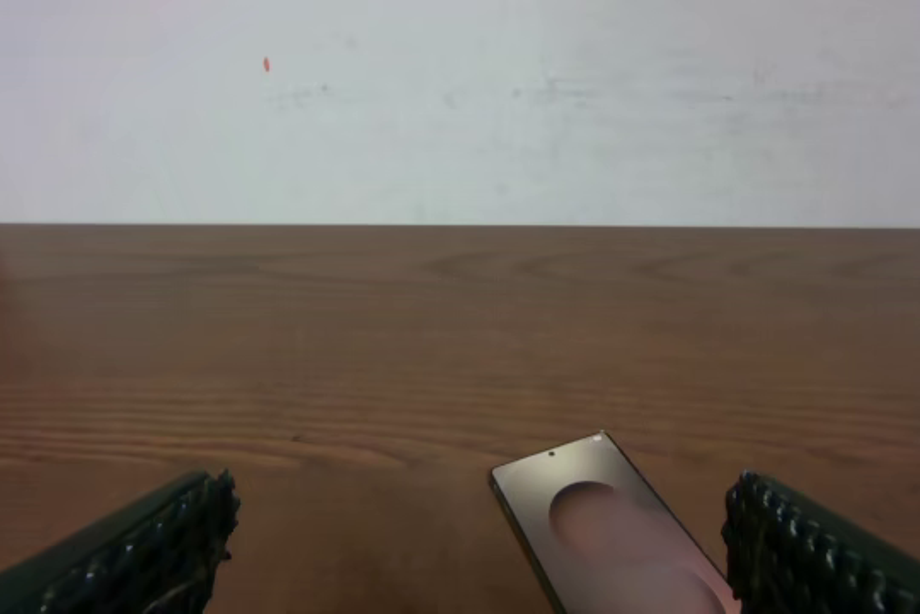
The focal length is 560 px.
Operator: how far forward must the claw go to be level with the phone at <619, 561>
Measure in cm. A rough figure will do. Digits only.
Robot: 11
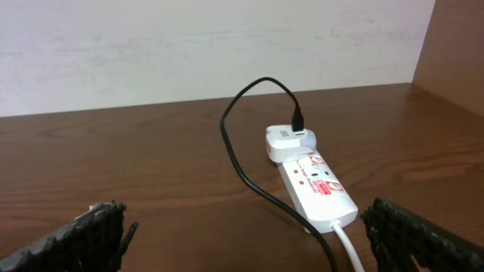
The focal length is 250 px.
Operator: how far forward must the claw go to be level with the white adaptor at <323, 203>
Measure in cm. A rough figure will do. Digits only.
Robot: 15
